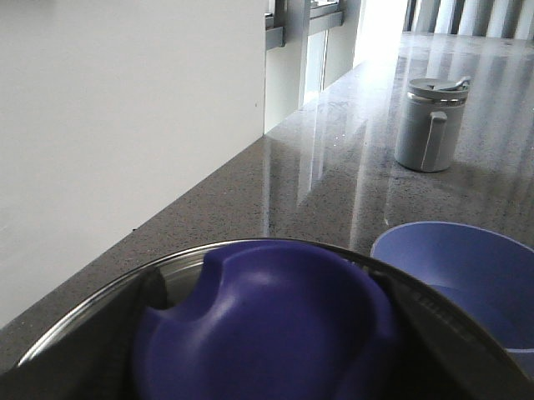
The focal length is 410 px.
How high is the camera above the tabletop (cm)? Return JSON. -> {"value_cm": 27.0}
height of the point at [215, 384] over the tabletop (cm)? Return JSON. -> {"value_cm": 18.8}
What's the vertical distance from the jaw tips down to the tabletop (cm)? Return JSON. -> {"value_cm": 18.6}
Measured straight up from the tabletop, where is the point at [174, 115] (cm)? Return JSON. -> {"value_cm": 10.9}
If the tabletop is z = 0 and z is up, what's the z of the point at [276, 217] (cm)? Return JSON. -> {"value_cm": 0.0}
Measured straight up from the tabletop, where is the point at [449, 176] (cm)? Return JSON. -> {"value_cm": 0.0}
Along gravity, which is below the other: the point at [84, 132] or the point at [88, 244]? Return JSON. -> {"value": "point at [88, 244]"}
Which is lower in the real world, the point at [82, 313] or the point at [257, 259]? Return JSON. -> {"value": "point at [82, 313]"}
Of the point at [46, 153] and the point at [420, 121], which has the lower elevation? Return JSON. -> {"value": "point at [420, 121]"}
